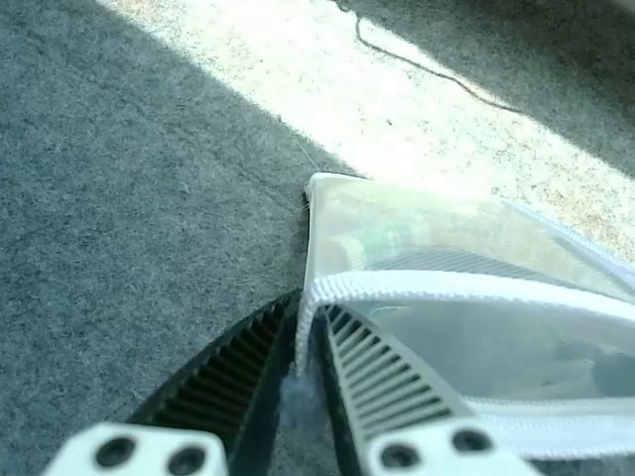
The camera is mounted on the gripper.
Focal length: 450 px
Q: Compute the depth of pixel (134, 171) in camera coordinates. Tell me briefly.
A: Maybe 11.9 inches.
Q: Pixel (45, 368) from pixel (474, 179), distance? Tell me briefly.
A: Approximately 12.0 inches.
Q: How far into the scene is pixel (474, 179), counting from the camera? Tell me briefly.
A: 12.8 inches from the camera.
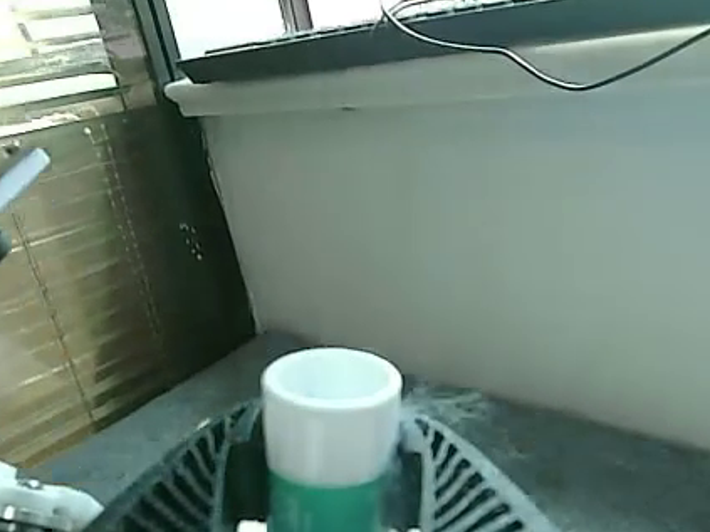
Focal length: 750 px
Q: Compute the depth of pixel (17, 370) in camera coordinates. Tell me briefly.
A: Maybe 27.0 inches.
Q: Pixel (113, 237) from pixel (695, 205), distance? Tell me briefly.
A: Approximately 20.6 inches.
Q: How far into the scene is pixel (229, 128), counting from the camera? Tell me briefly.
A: 28.2 inches from the camera.
